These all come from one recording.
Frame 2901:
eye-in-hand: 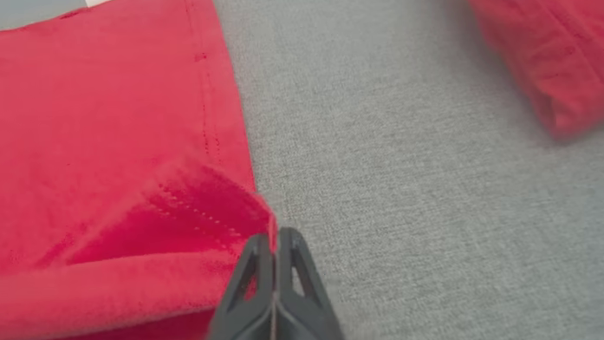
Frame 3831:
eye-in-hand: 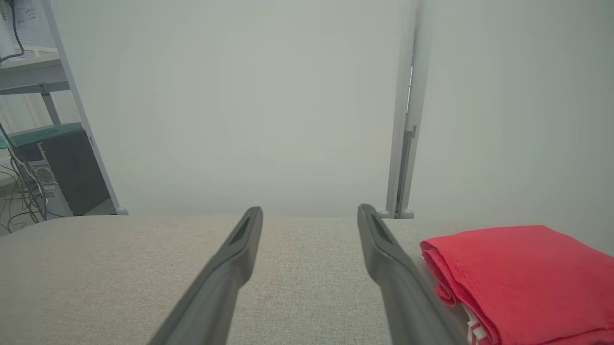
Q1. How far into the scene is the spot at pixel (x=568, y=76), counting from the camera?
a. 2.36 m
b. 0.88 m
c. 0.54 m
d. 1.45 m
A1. c

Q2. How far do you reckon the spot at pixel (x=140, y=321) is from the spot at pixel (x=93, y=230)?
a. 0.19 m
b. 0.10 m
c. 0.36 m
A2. c

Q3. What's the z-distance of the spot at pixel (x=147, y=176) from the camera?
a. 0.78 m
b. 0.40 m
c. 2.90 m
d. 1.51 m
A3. a

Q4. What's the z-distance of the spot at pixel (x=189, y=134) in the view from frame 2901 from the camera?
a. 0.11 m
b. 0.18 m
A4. b

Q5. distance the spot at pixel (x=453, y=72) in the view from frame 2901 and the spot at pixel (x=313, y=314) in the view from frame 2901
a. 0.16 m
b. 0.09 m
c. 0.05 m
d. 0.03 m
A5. a

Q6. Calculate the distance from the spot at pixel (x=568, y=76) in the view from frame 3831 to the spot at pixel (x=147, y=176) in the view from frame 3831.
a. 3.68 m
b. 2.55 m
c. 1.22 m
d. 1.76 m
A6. c

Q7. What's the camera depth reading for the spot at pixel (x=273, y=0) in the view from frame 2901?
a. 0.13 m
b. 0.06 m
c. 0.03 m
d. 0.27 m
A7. d

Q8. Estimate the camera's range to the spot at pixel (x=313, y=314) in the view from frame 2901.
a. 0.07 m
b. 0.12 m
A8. a

